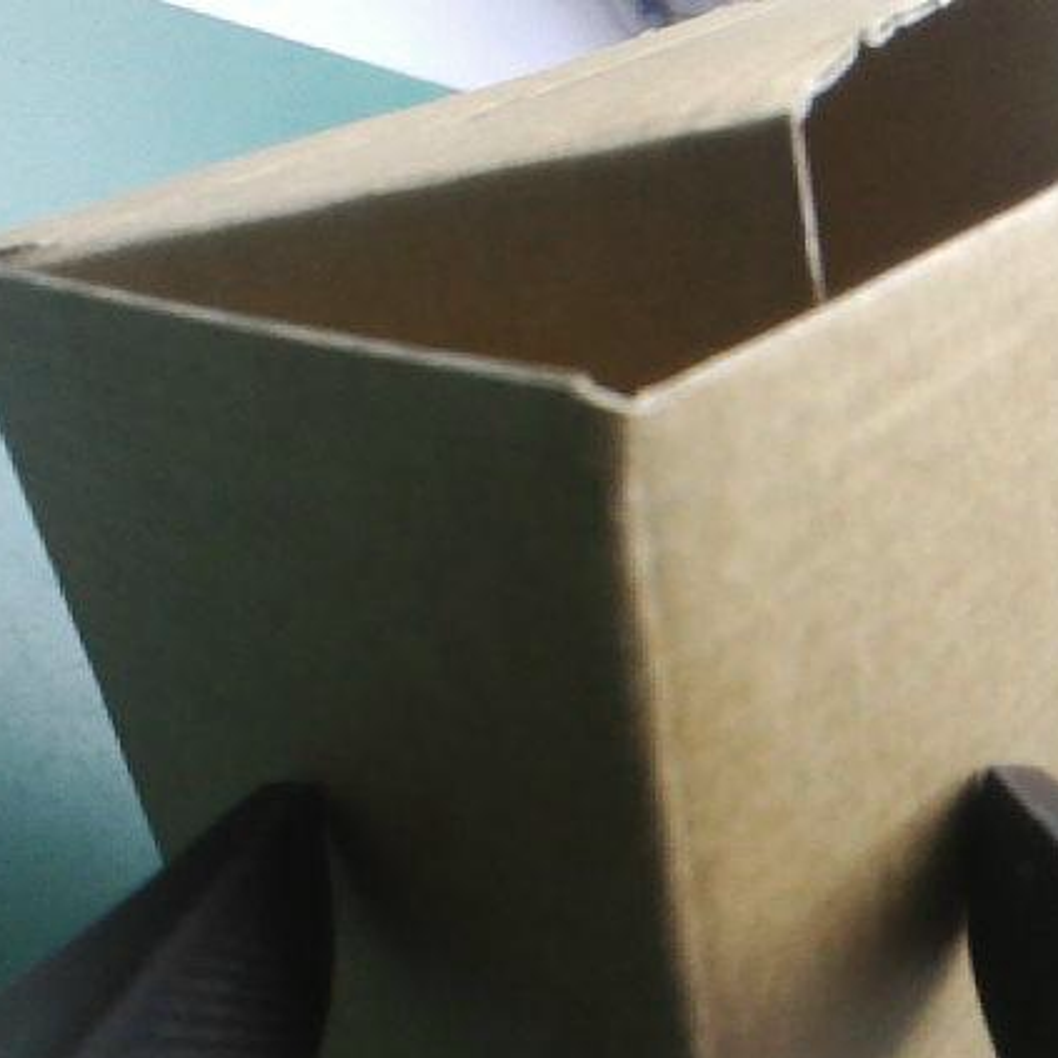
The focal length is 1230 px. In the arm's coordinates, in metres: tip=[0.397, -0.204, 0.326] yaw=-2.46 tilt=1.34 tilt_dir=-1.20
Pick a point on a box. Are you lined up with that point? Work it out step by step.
Box: pixel (851, 629)
Spot straight below the gripper: (654, 862)
Error right in the image ≈ -0.019 m (measured in the arm's xy plane; from this camera angle, the point appears right of the landing spot)
Error up in the image ≈ -0.004 m
Image right, in the arm's axes = (cos(yaw), sin(yaw)) = (cos(-2.46), sin(-2.46)) = (-0.777, -0.630)
Image up, in the arm's axes = (-sin(yaw), cos(yaw)) = (0.630, -0.777)
Move = error right × image right + error up × image up = -0.019 × (-0.777, -0.630) + (-0.004) × (0.630, -0.777) = (0.012, 0.015) m
New position = tip + move = (0.397, -0.204) + (0.012, 0.015) = (0.409, -0.189) m
Distance to move = √(0.012² + 0.015²) = 0.019 m
Lined up (within 0.02 m)? 0.019 < 0.02, so yes
